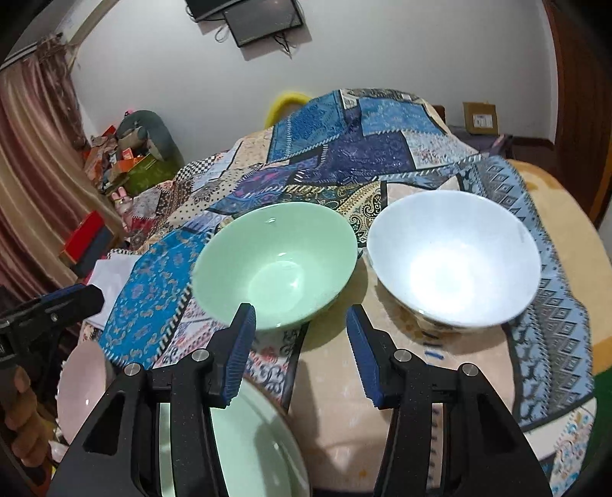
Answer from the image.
Where along the depth axis is the white bowl located at (455, 256), counting from the camera? A rough figure will do. Tell me briefly. Not visible? Then just say None.
Answer: Approximately 19 cm.
The surface at (181, 111) is how far from the camera? A rough figure will do. Tell me briefly.
Answer: Estimated at 129 cm.
Which is nearer to the camera, would you say: the surface at (229, 384) or the surface at (367, 291)? Tell me briefly.
Answer: The surface at (229, 384), I think.
